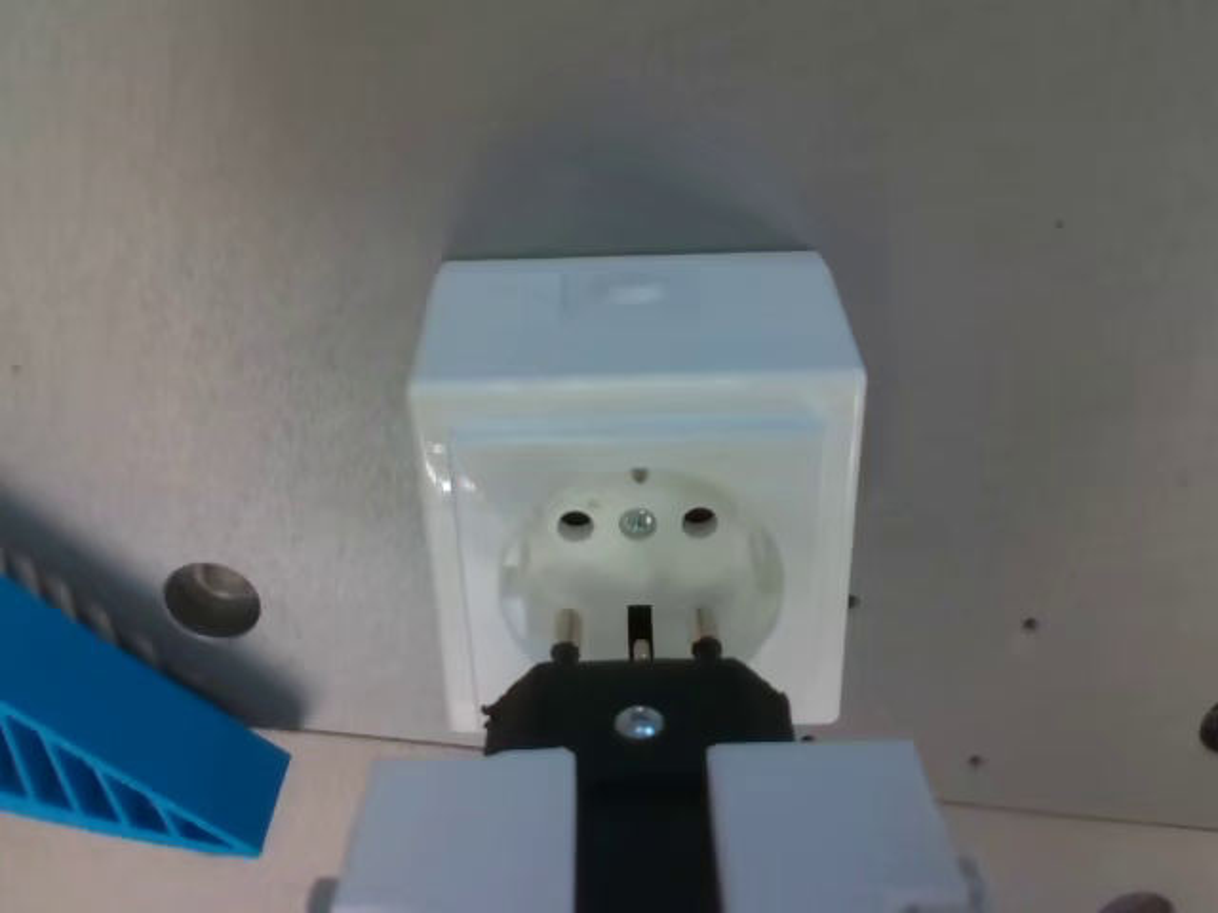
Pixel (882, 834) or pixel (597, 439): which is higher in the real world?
pixel (882, 834)
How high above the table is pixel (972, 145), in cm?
approximately 0.0 cm
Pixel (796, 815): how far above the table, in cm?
approximately 11.4 cm
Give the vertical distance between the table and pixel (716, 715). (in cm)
approximately 9.8 cm
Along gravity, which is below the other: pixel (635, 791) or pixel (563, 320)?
pixel (563, 320)
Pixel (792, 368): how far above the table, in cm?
approximately 3.9 cm
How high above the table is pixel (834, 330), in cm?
approximately 2.7 cm
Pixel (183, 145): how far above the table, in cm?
approximately 0.0 cm
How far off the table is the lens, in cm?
approximately 18.9 cm
